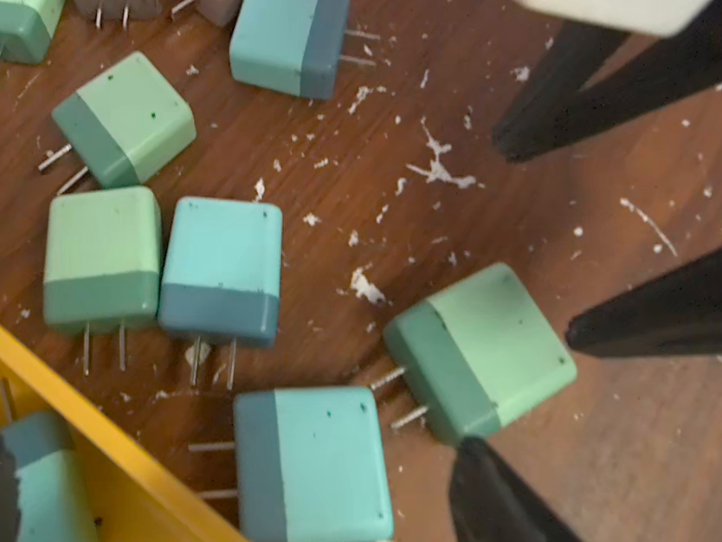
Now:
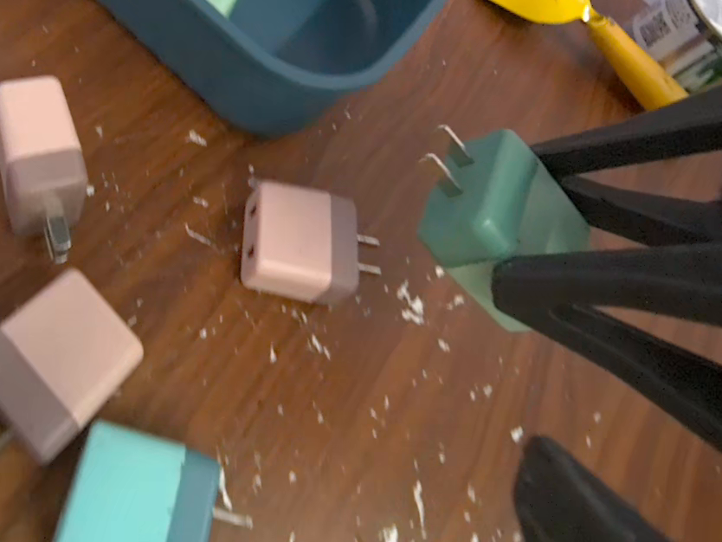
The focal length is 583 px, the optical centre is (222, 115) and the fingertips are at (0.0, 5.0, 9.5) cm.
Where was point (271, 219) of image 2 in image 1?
out of view
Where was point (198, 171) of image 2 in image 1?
out of view
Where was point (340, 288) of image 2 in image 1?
out of view
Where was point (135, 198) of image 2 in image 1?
out of view
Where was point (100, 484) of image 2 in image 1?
[258, 5]
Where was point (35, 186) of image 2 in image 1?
out of view
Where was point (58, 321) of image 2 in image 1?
out of view
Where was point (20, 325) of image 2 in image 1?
out of view
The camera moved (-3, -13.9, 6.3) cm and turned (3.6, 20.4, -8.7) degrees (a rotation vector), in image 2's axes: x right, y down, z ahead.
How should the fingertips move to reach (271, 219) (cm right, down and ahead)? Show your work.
Match in image 1: out of view, so can't triangulate
Estimated depth ≈ 24.4 cm
Right of the camera ≈ 2.1 cm
Down from the camera ≈ 4.1 cm
From the fingertips = (right, down, depth) − fingertips = (2.1, 4.1, 24.4) − (0.0, 5.0, 9.5) = (2.1, -0.9, 14.9) cm
Between the fingers? no
